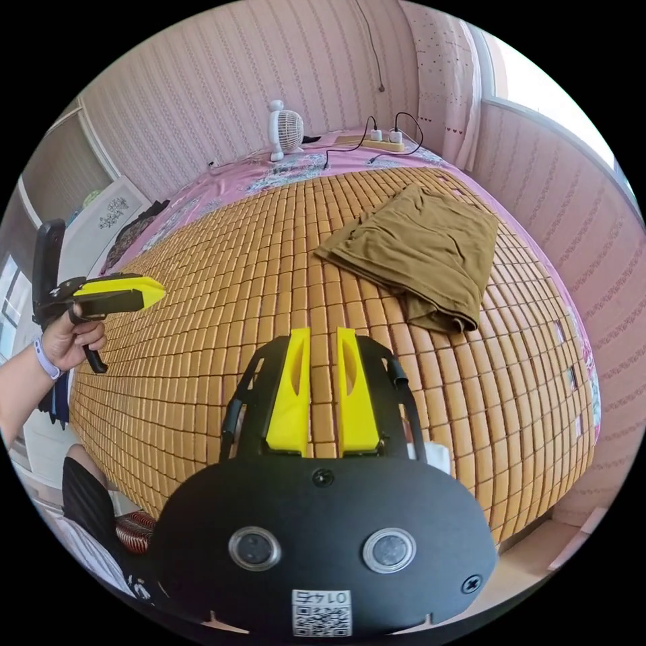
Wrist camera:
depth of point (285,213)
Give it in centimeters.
about 33.2 cm
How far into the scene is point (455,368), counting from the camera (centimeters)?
about 15.7 cm
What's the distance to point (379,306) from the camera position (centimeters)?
about 20.2 cm
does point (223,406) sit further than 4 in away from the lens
yes
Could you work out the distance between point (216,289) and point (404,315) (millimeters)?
about 274 mm
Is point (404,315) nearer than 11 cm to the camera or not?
no
